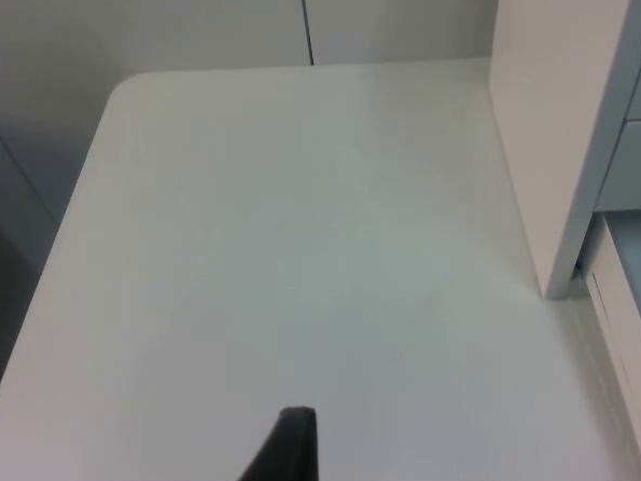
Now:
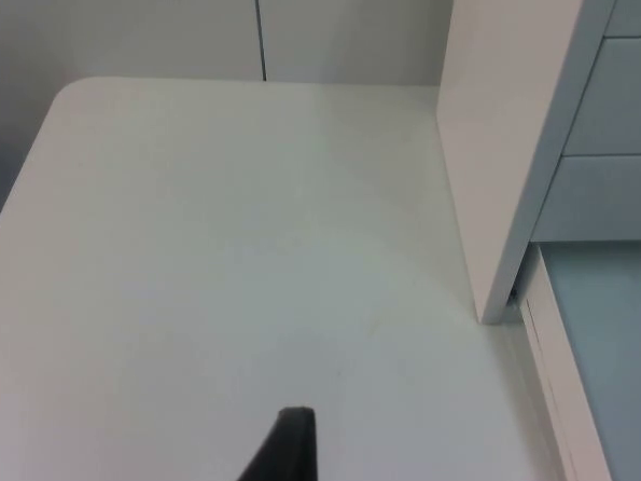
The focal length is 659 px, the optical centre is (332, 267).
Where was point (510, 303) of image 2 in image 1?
[575, 277]
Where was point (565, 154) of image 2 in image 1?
[628, 119]
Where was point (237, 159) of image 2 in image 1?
[288, 145]
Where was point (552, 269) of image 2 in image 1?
[619, 239]
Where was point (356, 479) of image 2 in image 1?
[422, 460]
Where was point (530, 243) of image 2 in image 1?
[595, 212]
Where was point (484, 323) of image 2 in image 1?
[548, 298]
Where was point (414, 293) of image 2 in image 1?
[473, 271]
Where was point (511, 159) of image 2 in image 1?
[571, 126]
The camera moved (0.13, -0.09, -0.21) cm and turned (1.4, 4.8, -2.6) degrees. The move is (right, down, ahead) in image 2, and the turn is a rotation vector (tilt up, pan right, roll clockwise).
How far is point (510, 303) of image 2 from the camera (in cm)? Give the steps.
Match in image 1: (575, 277)
Lens distortion: small
Corrected for the turn = (575, 277) rotated by (-1.4, -4.8, 2.6) degrees = (513, 302)
Parallax in x = 513 - 510 = 3 px, too small to triangulate
Estimated depth ≈ 49.5 cm
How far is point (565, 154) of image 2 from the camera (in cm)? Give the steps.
Match in image 1: (628, 119)
Lens distortion: small
Corrected for the turn = (628, 119) rotated by (-1.4, -4.8, 2.6) degrees = (568, 152)
Parallax in x = 568 - 565 = 3 px, too small to triangulate
Estimated depth ≈ 37.5 cm
